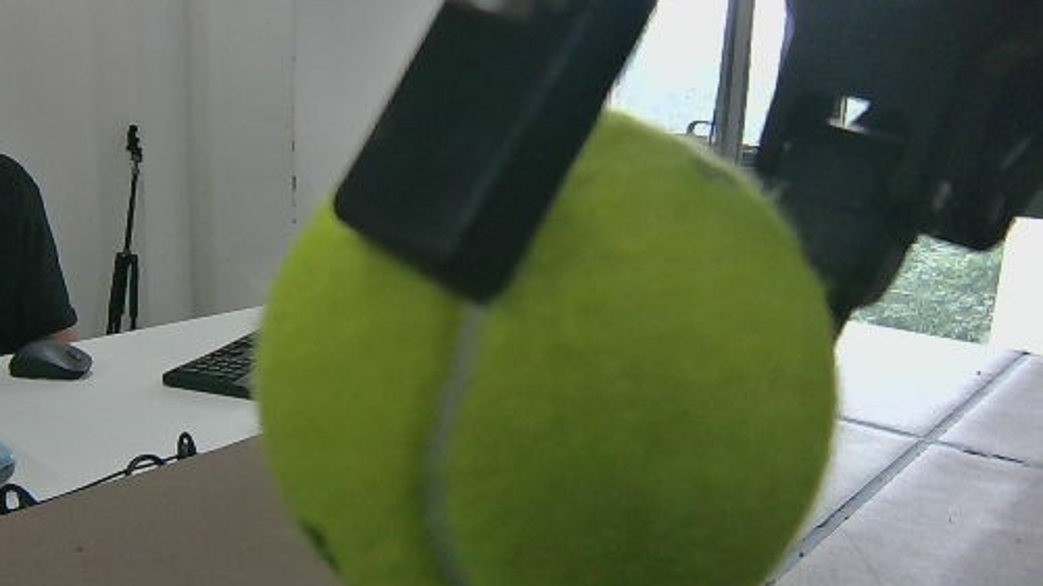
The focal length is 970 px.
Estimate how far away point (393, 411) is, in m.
0.139
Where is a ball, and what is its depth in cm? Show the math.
Position in the image: (553, 472)
Endpoints: (284, 500), (831, 320)
Apparent span = √((831 − 284)² + (500 − 320)²) = 576 px
Real span ≈ 8.8 cm
Distance = focal length × real span ÷ apparent span = 970 × 8.8 ÷ 576 = 14.8 cm
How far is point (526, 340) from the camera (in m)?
0.132
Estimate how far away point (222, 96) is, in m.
2.549
